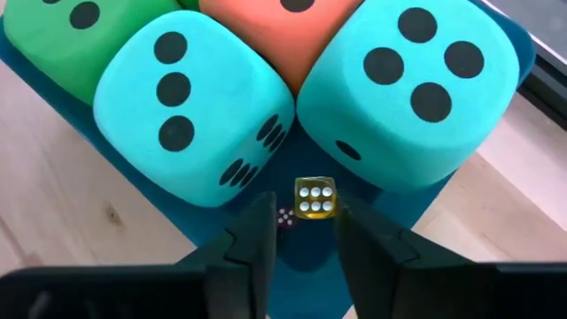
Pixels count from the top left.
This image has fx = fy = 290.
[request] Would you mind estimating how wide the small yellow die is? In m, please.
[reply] 0.016m
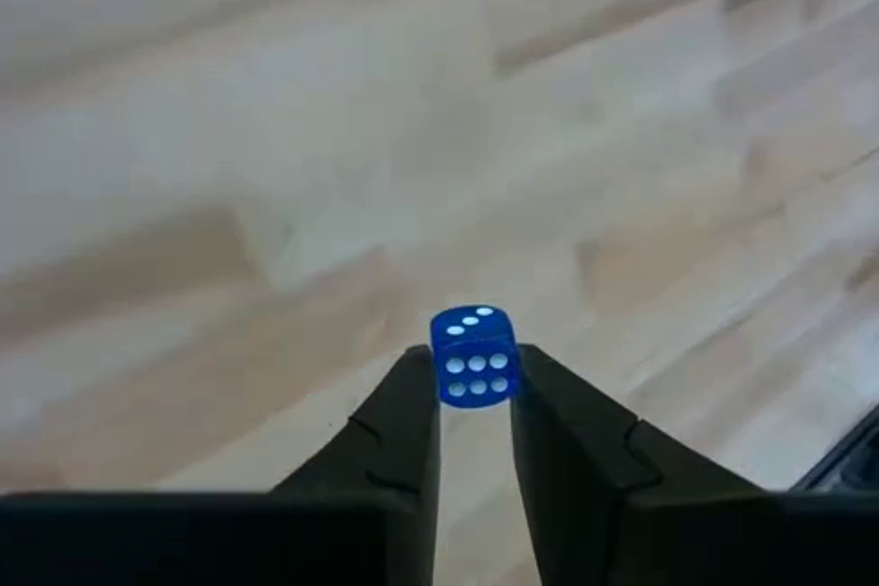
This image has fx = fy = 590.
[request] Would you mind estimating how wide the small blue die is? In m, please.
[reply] 0.015m
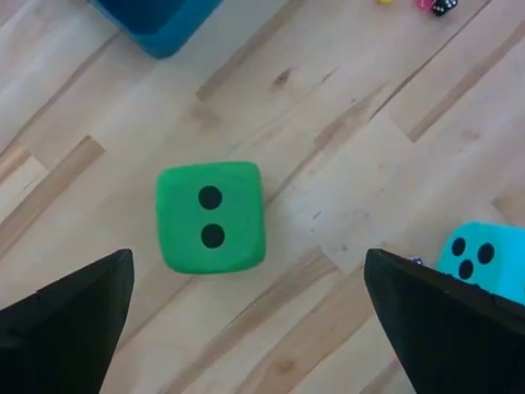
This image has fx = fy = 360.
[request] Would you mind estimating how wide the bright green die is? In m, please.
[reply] 0.077m
